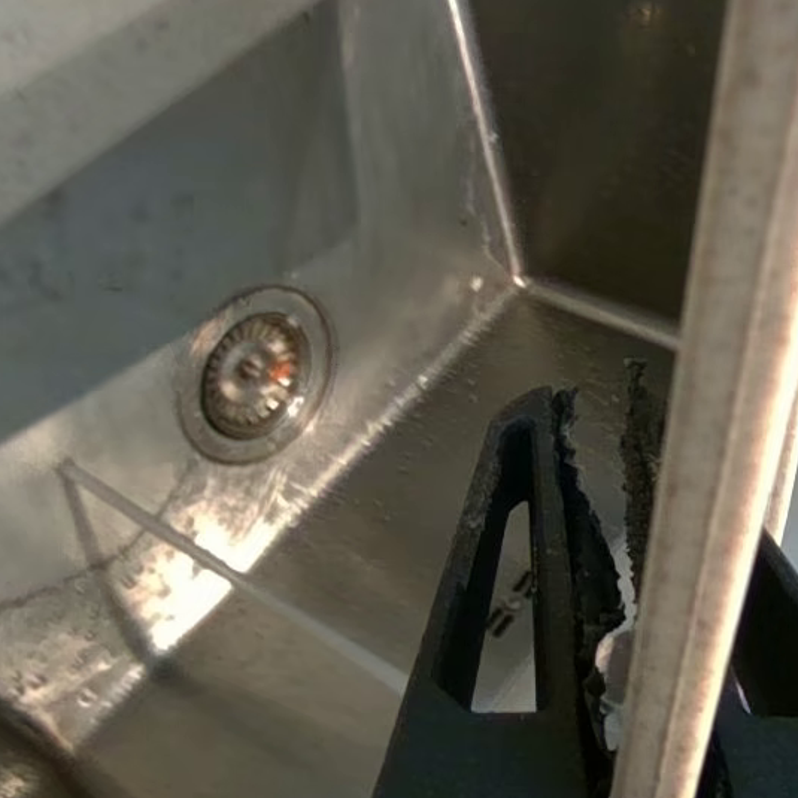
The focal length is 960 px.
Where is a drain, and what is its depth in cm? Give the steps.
Pixel: (255, 370)
Opposite edges: (190, 440), (318, 312)
Apparent span = sqrt((318 - 190)**2 + (440 - 312)**2) = 181 px
Physical span ~ 11.3 cm
Distance = focal length * physical span / apparent span = 960 * 11.3 / 181 = 59.9 cm
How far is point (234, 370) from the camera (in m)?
0.58
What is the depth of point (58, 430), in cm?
50.5
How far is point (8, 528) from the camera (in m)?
0.51
